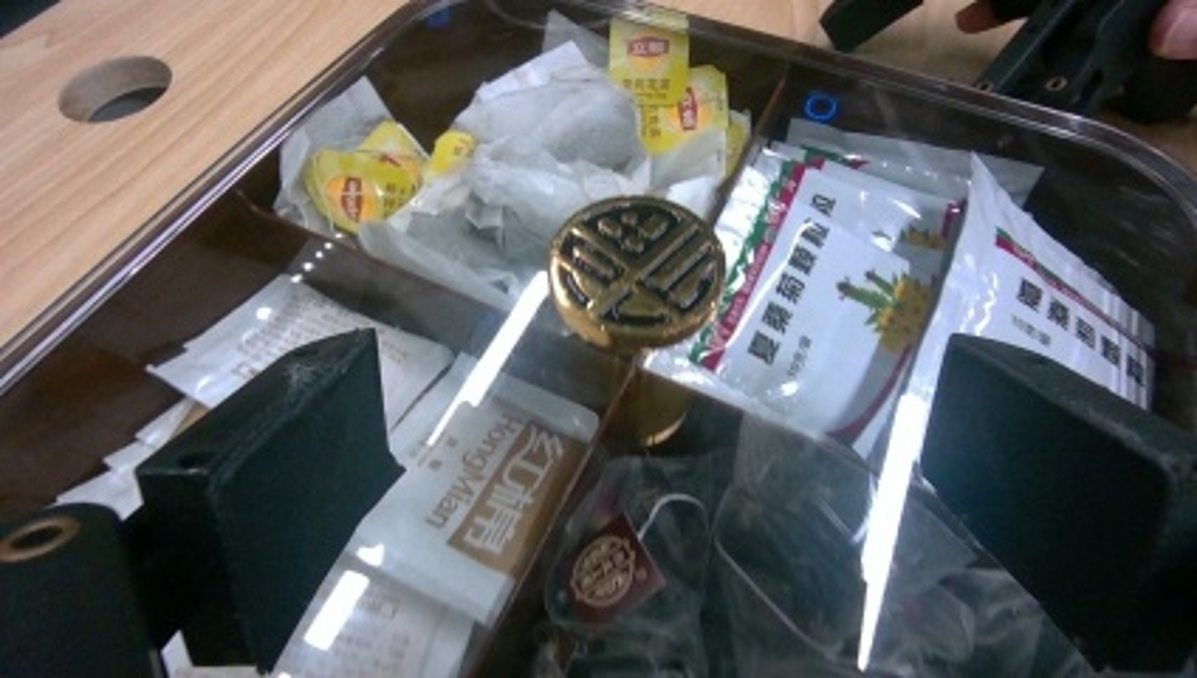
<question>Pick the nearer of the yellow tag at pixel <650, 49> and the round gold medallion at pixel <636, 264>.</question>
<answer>the round gold medallion</answer>
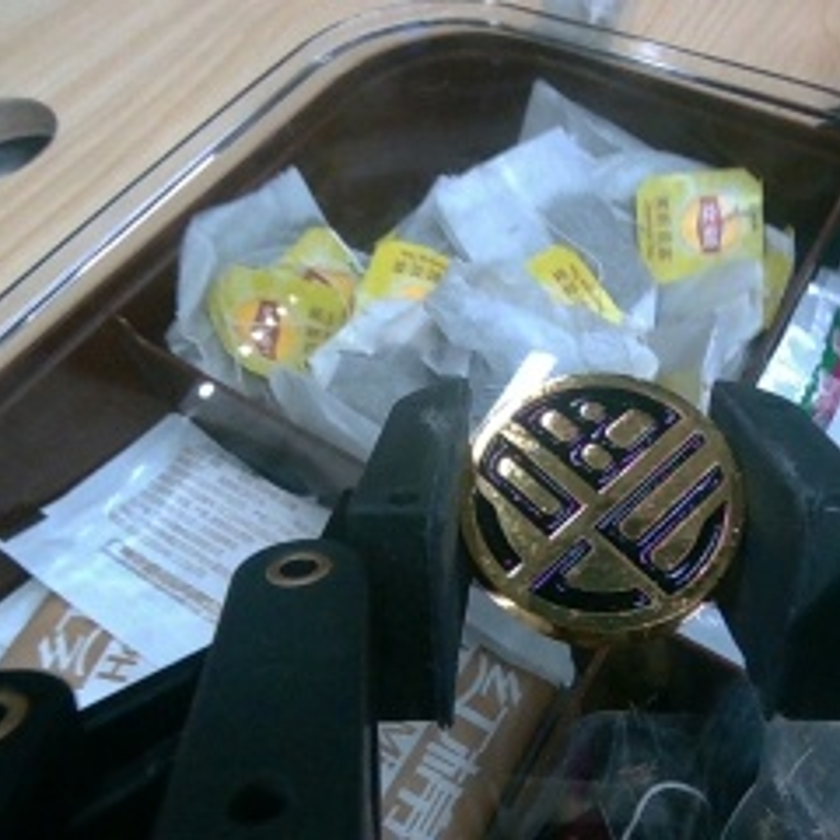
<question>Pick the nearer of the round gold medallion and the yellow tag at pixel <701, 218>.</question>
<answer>the round gold medallion</answer>
